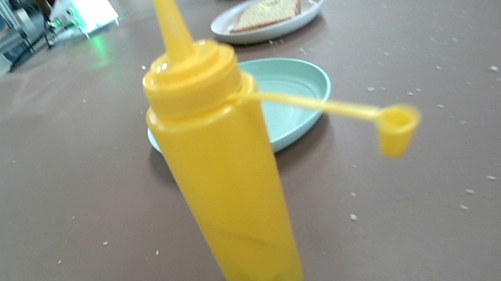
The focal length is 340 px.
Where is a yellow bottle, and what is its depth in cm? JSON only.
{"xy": [211, 132], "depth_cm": 12.6}
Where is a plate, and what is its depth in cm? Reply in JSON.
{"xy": [295, 77], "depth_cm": 39.5}
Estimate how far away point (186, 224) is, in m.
0.28
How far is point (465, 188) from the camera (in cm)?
23.0
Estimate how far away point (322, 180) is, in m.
0.28
